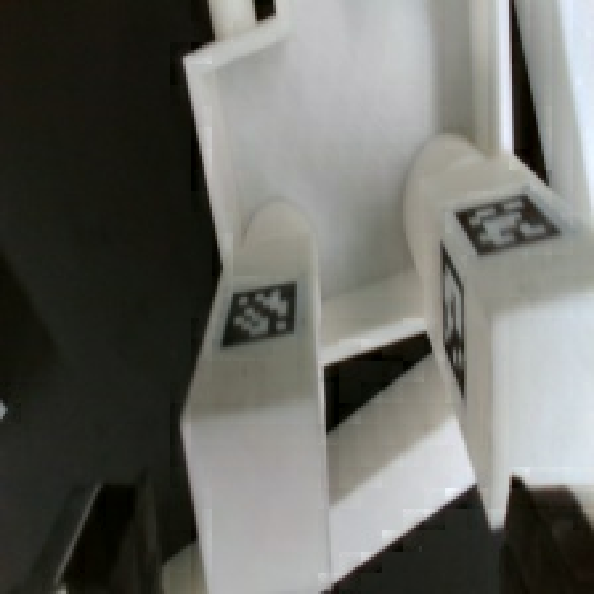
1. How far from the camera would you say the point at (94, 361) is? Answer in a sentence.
The point at (94, 361) appears at a camera distance of 19.2 cm.
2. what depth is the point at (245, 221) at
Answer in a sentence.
The range from the camera to the point at (245, 221) is 17.0 cm.
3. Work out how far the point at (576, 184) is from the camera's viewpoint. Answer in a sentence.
In this image, the depth of the point at (576, 184) is roughly 14.5 cm.
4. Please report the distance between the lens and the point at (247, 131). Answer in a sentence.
Measured from the camera, the point at (247, 131) is 16.4 cm away.
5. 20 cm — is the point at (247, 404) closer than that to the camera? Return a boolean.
True
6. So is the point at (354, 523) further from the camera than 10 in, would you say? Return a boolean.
False
